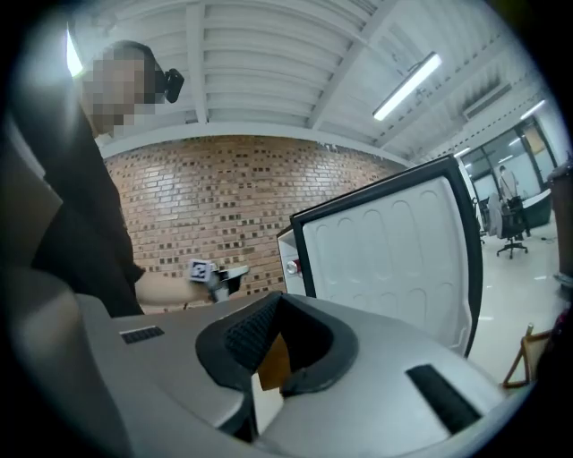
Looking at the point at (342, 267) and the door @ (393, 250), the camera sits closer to the door @ (393, 250).
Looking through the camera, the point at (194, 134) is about 47.3 inches away.
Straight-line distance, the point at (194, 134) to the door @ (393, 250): 75.5 inches.
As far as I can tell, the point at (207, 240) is 41.3 inches from the camera.
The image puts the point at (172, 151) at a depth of 42.6 inches.
